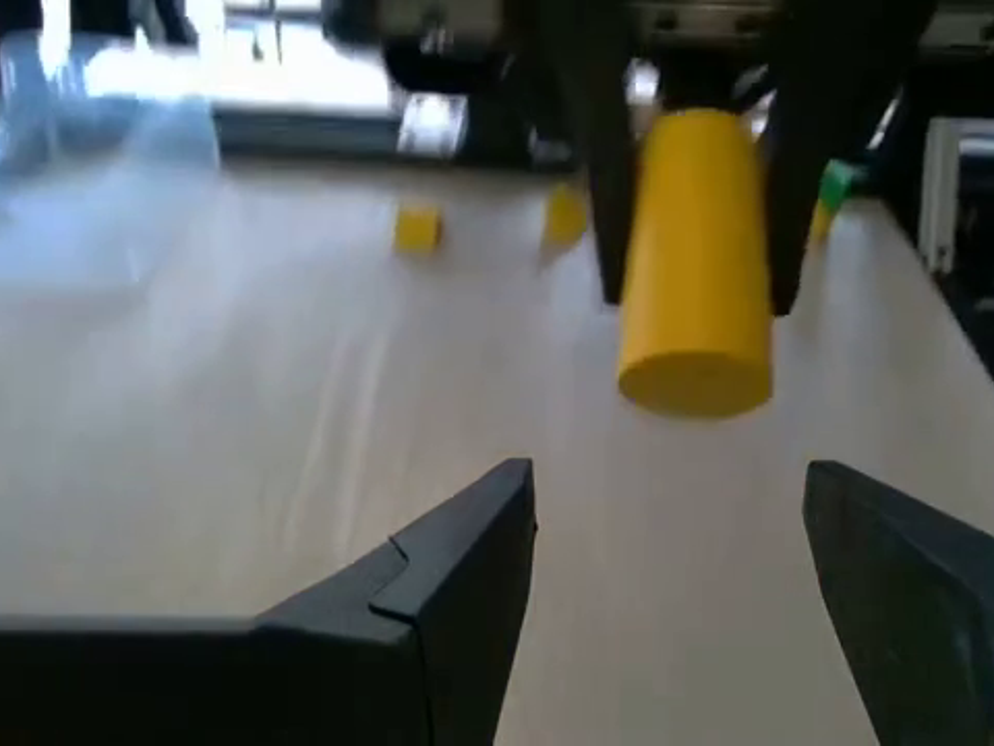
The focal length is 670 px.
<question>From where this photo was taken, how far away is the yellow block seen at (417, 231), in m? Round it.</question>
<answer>The camera is 0.49 m from the yellow block seen at (417, 231).</answer>
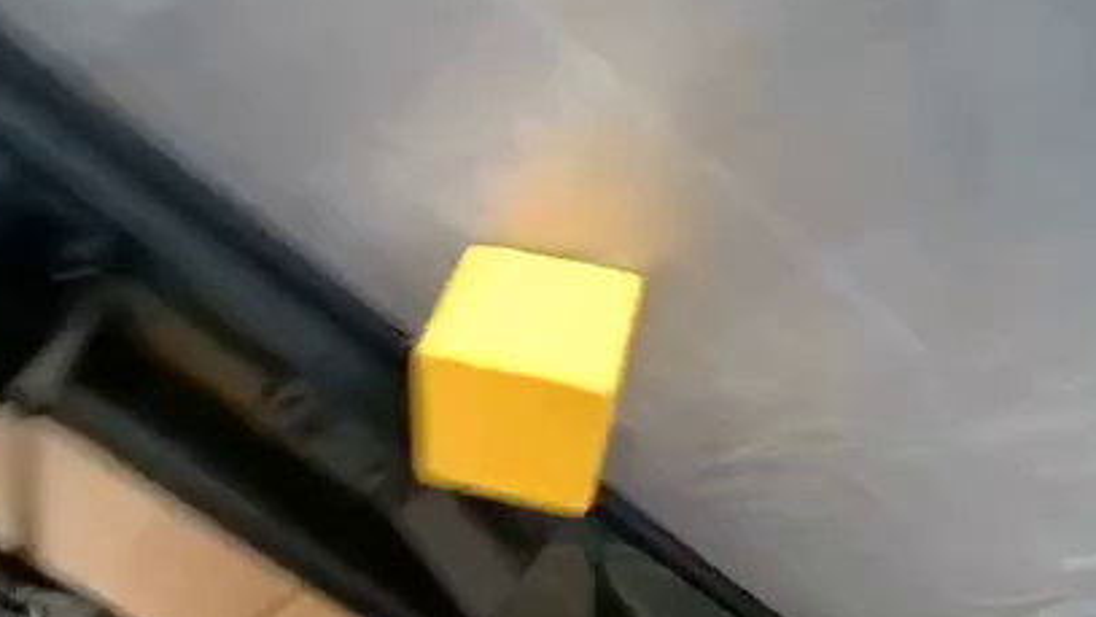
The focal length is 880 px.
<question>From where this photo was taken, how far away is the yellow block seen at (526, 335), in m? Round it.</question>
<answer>The camera is 0.14 m from the yellow block seen at (526, 335).</answer>
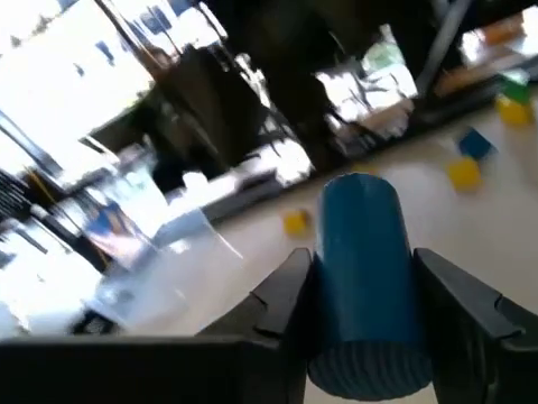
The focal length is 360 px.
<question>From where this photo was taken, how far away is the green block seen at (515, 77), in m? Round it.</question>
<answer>The camera is 0.43 m from the green block seen at (515, 77).</answer>
